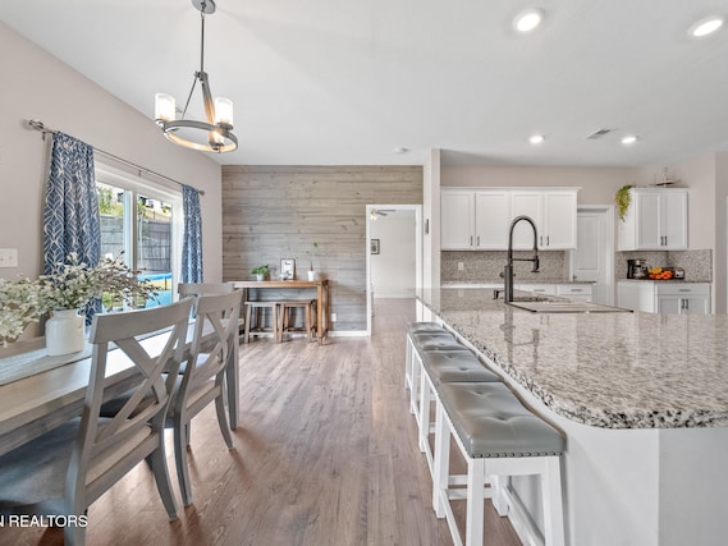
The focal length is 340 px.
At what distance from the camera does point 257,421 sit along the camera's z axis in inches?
99.1

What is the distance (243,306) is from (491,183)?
4.14 meters

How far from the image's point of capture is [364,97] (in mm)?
3021

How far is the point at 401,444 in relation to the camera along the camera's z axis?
2.15m

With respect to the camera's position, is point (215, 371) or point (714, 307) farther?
point (714, 307)

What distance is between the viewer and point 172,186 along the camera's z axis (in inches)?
159

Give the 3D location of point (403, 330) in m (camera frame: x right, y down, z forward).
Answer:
(0.69, 0.97, 5.77)

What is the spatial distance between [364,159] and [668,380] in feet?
15.4

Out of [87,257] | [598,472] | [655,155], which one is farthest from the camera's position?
[655,155]

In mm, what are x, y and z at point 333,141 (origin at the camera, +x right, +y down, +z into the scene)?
(-357, -1587, 4145)

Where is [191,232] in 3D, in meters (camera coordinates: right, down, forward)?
(-2.12, -0.51, 4.36)

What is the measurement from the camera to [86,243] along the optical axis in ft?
8.79

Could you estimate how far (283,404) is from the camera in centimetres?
280

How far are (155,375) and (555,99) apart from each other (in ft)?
11.6

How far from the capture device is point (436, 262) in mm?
4354

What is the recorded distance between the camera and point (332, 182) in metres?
5.25

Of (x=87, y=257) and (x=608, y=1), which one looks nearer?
(x=608, y=1)

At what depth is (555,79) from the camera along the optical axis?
2.63 meters

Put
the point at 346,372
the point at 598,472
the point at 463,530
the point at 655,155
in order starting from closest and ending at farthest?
the point at 598,472, the point at 463,530, the point at 346,372, the point at 655,155

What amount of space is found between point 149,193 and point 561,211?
516 cm

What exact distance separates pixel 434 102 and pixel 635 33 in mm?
1465

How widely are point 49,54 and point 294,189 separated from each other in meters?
2.99

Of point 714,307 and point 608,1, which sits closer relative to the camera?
point 608,1
